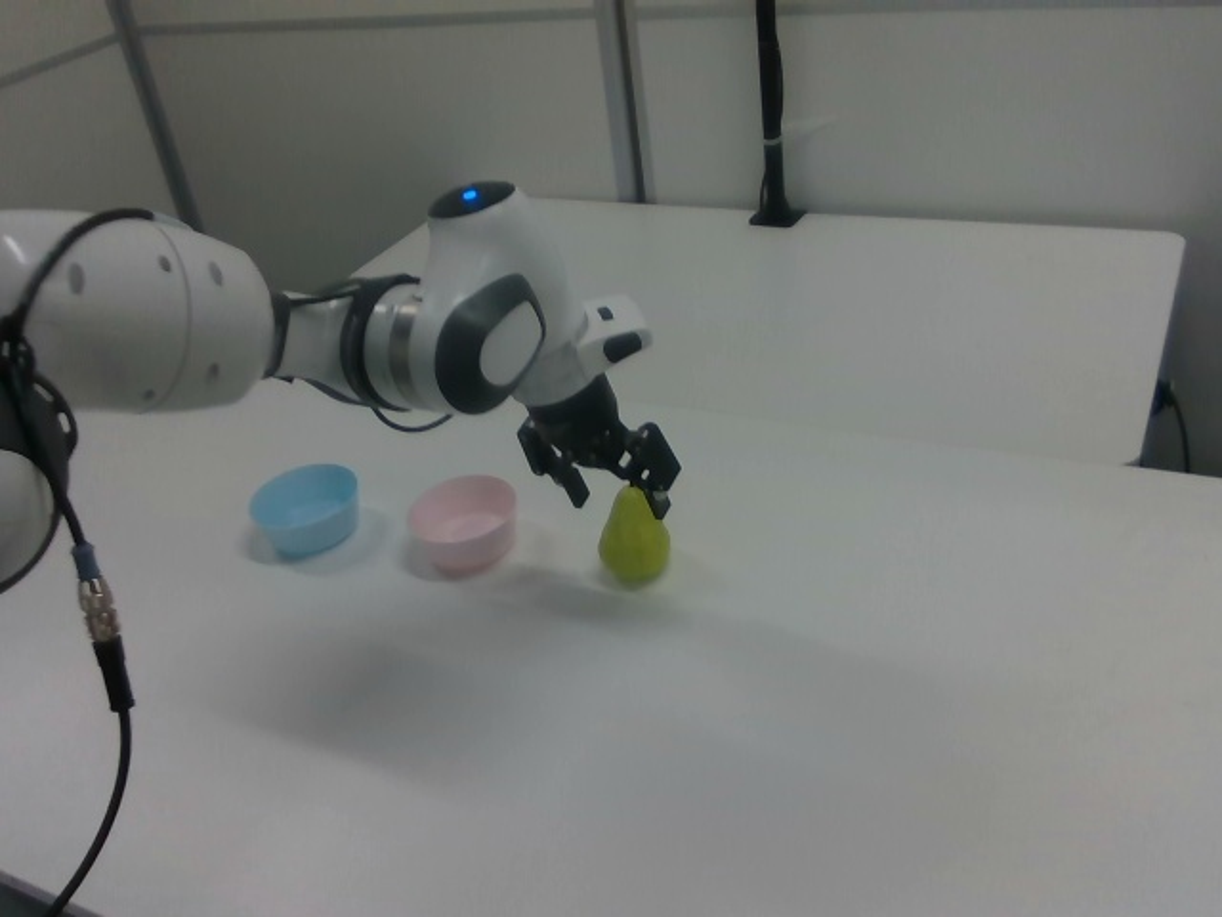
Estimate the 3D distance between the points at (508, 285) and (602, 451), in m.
0.214
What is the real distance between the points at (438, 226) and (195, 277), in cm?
25.3
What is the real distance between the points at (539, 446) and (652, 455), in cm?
12.9
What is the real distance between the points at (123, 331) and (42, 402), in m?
0.065
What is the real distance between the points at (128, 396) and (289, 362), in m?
0.219
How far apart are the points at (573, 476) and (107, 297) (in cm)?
55.8
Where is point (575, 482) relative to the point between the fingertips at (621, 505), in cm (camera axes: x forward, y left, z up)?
0.9, 4.4, 2.1
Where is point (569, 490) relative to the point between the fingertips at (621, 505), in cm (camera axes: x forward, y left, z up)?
0.2, 4.9, 1.4
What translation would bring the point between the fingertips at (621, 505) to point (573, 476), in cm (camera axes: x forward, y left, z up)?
0.6, 4.5, 2.7
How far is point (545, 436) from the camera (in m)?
1.001
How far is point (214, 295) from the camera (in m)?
0.646
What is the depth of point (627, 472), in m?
1.023
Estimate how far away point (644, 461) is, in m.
1.003
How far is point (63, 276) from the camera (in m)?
0.584
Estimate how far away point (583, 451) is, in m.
1.036
